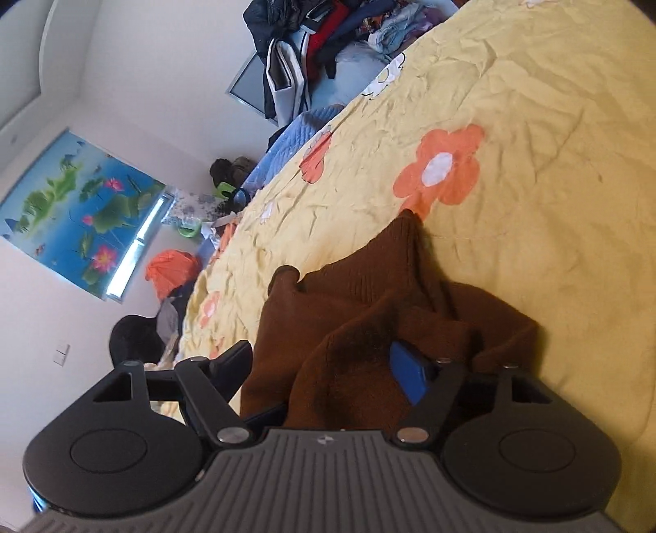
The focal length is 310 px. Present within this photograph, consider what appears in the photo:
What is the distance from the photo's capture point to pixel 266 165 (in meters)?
0.912

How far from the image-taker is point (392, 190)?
0.243 meters

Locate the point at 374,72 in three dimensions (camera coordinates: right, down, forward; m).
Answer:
(0.256, -1.074, 1.348)

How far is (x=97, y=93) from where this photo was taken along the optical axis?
6.483 feet

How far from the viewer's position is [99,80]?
1.866m

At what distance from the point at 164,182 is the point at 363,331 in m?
2.844

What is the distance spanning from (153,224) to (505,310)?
2.646 metres

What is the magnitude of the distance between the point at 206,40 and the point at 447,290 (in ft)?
8.288

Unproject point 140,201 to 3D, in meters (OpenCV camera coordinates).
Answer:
(-1.579, -0.623, 2.205)

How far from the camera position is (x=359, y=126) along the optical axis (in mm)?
372

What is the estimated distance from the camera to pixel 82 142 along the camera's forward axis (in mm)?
1914

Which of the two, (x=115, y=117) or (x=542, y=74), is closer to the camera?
(x=542, y=74)

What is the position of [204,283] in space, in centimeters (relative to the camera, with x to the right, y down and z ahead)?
(-31.0, 2.3, 73.7)

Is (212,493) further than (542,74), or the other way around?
(542,74)

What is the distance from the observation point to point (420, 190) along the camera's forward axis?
8.24 inches

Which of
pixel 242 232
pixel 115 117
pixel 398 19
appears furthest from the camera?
pixel 115 117

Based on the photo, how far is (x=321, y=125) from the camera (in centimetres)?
79.2

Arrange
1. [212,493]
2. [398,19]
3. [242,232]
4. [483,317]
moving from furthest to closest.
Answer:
1. [398,19]
2. [242,232]
3. [483,317]
4. [212,493]

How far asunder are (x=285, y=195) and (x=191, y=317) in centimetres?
39.1

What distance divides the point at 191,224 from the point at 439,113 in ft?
7.884

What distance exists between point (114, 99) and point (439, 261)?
3.325 metres

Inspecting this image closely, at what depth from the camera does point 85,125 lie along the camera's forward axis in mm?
1966

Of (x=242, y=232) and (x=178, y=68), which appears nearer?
(x=242, y=232)
